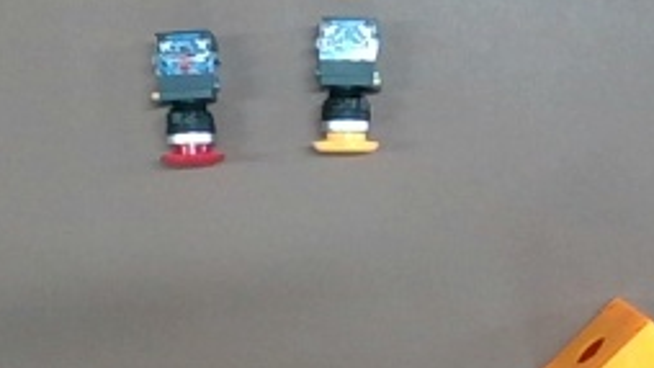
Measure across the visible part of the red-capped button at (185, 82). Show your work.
Real size ≈ 8.0 cm
Opposite edges: (183, 29), (189, 165)
Size in pixels = √((189 - 183)² + (165 - 29)²) = 136 px
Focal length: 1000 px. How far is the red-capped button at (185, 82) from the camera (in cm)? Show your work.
Distance = focal length · real size / size in pixels = 1000 · 8.0 / 136 = 58.8 cm
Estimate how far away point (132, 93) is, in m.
0.614
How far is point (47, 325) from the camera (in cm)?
64.0
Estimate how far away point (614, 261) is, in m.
0.622
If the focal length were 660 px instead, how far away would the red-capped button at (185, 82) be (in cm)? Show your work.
Distance = focal length · real size / size in pixels = 660 · 8.0 / 136 = 38.8 cm
